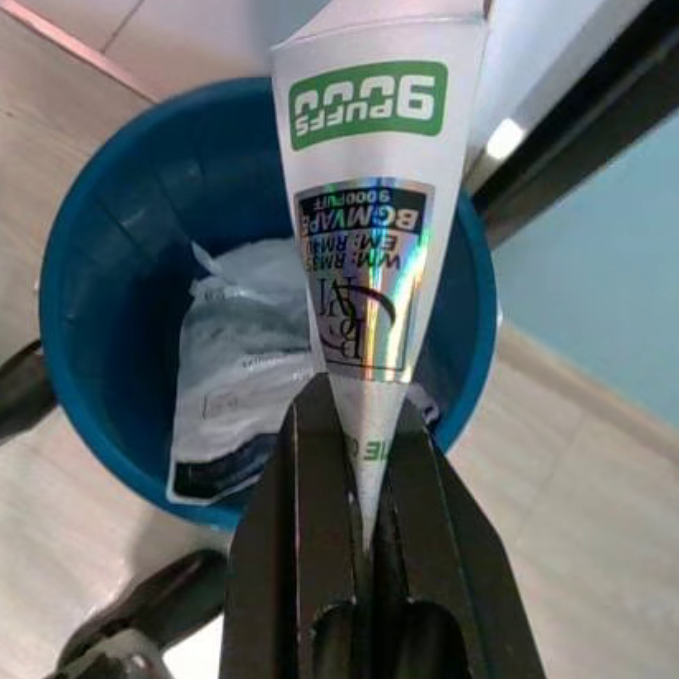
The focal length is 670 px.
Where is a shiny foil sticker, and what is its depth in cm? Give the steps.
Position in the image: (365, 224)
Edge pixels: (345, 374), (366, 179)
Size in pixels = sqrt((366 - 345)^2 + (374 - 179)^2) = 196 px
Real size ≈ 2.2 cm
Distance = focal length * real size / size in pixels = 670 * 2.2 / 196 = 7.5 cm
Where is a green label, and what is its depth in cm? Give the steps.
Position in the image: (386, 96)
Edge pixels: (290, 111), (444, 95)
Size in pixels = sqrt((444 - 290)^2 + (111 - 95)^2) = 155 px
Real size ≈ 1.8 cm
Distance = focal length * real size / size in pixels = 670 * 1.8 / 155 = 7.8 cm
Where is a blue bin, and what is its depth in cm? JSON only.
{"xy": [188, 173], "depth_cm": 51.3}
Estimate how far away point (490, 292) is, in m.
0.422
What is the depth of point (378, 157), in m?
0.075
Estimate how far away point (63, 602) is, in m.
0.658
